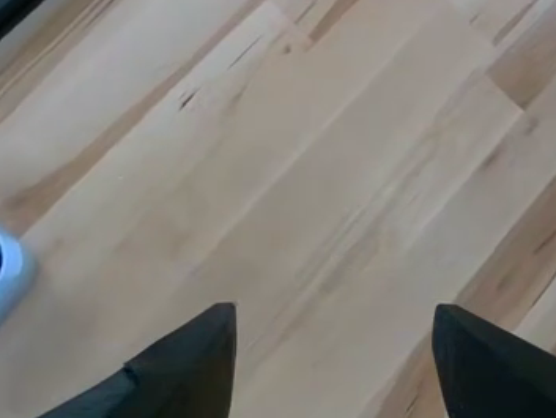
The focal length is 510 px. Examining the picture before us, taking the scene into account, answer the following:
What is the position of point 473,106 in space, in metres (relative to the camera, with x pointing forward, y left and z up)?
(0.347, -0.133, 0.069)

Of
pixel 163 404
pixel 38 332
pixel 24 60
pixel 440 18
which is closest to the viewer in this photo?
pixel 163 404

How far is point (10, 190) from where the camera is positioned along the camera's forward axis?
31.0 cm

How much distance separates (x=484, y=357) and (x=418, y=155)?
0.885 feet

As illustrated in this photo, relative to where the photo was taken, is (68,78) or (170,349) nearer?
(170,349)

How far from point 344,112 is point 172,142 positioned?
0.368ft

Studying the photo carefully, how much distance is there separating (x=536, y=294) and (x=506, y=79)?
0.148 meters

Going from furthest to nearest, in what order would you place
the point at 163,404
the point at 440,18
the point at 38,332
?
the point at 440,18 > the point at 38,332 > the point at 163,404

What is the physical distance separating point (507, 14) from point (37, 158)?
0.329 metres

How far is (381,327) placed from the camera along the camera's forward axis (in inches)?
12.50

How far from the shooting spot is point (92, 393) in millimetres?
66

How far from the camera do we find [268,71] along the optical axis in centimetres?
33.8

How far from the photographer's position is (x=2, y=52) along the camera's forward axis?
0.323 m

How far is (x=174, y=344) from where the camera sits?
8.2 centimetres

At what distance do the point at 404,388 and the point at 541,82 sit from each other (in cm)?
23.1

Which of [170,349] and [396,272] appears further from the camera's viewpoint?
[396,272]

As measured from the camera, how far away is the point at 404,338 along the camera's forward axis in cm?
31.8

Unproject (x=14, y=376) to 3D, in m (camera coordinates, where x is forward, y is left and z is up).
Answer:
(0.294, 0.152, -0.097)

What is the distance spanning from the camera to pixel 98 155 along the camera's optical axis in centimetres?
31.9

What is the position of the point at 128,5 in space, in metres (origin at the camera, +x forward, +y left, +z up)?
(0.336, 0.095, 0.129)

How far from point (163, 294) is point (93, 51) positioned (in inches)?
6.21

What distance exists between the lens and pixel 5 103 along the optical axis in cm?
31.8

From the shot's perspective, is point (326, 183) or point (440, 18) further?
point (440, 18)
